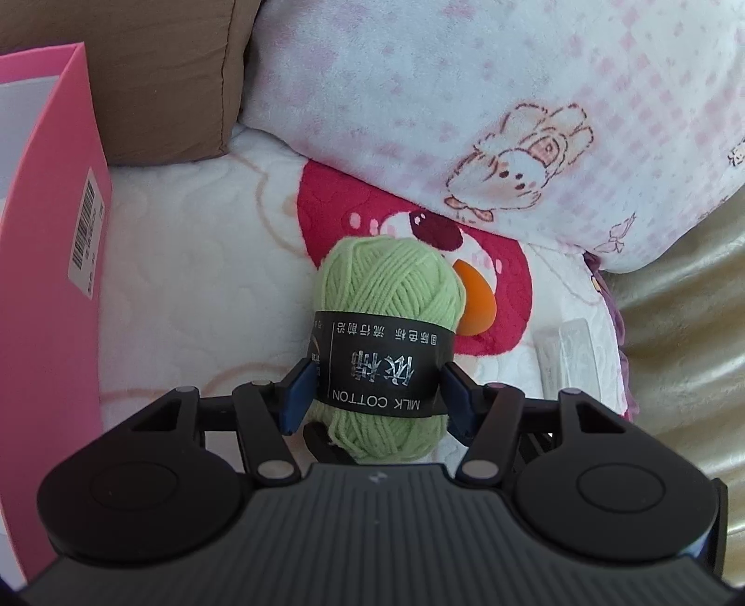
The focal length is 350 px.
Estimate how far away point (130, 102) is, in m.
0.118
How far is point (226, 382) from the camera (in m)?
0.162
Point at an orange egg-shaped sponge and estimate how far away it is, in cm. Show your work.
Pixel: (479, 314)
Opposite edges: (474, 267), (477, 334)
Span in pixels = sqrt((477 - 474)**2 + (334 - 267)**2) = 67 px
Real span ~ 4.8 cm
Distance from the camera = focal length * real span / span in pixels = 350 * 4.8 / 67 = 25.1 cm
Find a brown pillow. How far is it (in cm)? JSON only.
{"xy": [164, 62], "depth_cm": 11.2}
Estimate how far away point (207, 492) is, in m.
0.051
